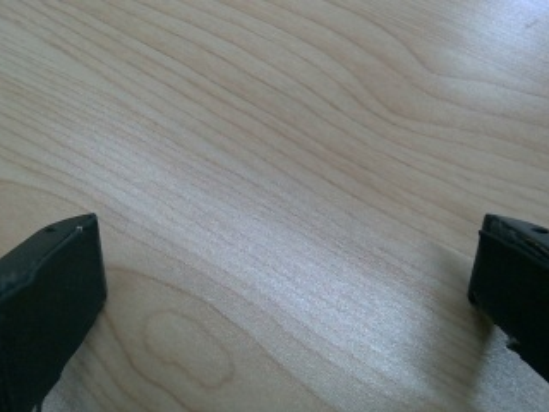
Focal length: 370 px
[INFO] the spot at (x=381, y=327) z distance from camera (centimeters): 10
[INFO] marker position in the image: Not found
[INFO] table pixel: (x=337, y=284)
